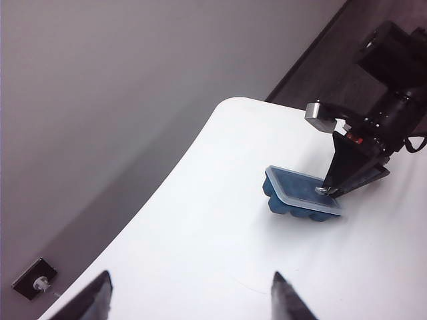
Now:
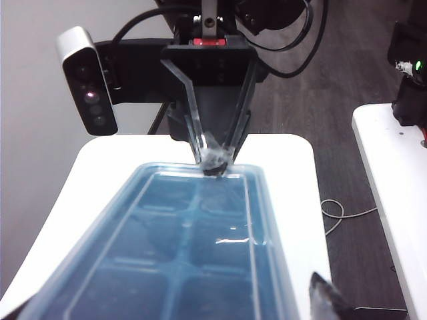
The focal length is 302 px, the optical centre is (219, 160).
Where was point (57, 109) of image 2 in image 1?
[196, 63]
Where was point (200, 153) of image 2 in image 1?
moved
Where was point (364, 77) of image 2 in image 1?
out of view
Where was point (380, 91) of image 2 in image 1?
out of view
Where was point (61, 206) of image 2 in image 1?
[195, 150]
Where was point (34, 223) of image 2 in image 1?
[155, 158]
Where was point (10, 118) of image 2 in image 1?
[160, 62]
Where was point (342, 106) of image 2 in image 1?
out of view
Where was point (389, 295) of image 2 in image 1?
out of view
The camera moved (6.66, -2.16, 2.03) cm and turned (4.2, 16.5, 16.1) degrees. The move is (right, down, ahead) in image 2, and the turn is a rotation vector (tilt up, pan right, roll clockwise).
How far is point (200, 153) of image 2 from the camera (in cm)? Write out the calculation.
In image 1: it moved, so can't triangulate
Depth by eye ≈ 16.5 cm
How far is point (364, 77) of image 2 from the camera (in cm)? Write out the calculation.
In image 1: out of view, so can't triangulate
Depth by eye ≈ 200.2 cm
